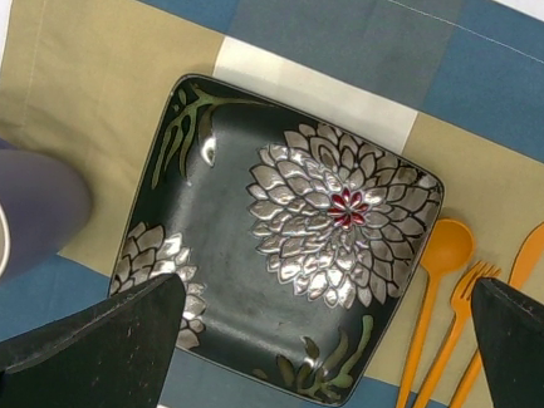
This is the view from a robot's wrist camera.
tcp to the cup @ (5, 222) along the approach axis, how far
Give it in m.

0.084 meters along the approach axis.

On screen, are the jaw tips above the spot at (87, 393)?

Yes.

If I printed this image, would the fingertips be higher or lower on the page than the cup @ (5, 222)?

In the image, the fingertips appear lower than the cup @ (5, 222).

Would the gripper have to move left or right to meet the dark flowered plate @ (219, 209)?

Left, I think.

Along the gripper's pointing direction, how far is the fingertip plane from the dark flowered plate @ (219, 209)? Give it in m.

Approx. 0.148 meters.

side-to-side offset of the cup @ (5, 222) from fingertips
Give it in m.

0.177 meters to the left, approximately.

